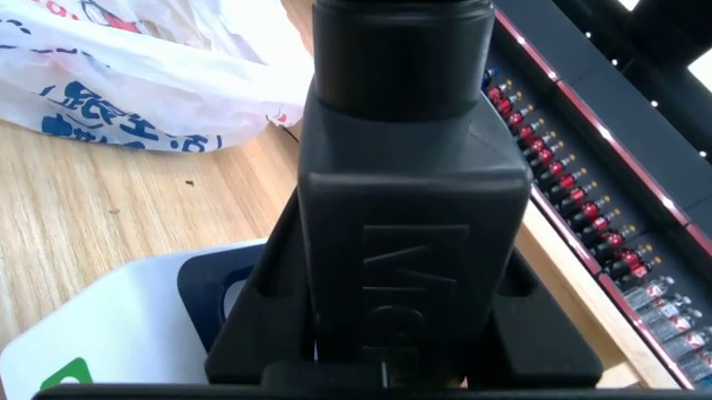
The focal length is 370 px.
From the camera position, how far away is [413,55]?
0.182 feet

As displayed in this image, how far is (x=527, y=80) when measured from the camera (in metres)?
1.790

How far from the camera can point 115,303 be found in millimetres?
95

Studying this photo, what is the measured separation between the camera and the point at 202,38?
33.1cm

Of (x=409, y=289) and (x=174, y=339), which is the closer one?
(x=409, y=289)

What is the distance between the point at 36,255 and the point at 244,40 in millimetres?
246

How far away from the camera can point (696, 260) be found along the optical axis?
144.0 centimetres

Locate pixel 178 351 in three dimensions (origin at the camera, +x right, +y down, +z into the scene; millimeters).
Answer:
(-45, 39, 93)

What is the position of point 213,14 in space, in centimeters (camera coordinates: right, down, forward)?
(-12.5, -16.3, 32.2)

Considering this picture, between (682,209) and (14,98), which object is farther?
(682,209)

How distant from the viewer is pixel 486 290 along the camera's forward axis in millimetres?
65

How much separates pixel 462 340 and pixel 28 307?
0.143 m

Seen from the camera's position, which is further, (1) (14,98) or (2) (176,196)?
(2) (176,196)

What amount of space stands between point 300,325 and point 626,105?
6.695 ft

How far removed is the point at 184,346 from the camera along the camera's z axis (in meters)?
0.094

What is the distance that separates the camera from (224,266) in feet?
0.402

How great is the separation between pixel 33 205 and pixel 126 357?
99mm
